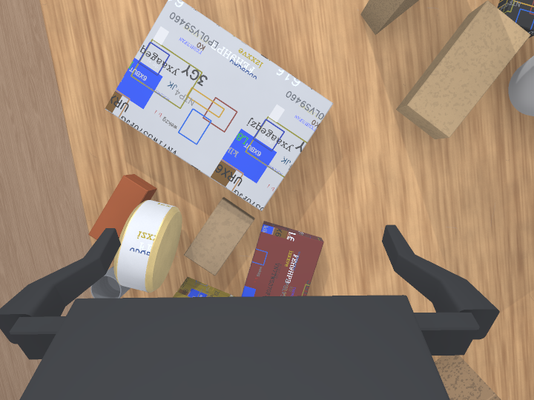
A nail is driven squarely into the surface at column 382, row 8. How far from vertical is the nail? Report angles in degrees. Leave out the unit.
90
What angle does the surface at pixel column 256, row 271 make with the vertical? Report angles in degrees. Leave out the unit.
90
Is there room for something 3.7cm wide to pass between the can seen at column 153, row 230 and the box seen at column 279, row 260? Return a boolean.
True
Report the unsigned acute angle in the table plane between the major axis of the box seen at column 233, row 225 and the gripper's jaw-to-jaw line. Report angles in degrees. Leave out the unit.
55
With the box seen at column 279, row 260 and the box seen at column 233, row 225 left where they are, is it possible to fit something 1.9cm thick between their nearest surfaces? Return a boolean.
False
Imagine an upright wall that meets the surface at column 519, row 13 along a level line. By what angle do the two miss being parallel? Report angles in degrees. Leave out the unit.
90
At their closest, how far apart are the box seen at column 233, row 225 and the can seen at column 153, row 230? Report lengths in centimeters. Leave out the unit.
1.0
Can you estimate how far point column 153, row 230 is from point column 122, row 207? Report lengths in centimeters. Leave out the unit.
6.9
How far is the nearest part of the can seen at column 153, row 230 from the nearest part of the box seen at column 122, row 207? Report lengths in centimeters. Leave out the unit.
0.5
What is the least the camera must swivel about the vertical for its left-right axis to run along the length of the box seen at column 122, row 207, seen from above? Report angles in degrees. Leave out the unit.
57
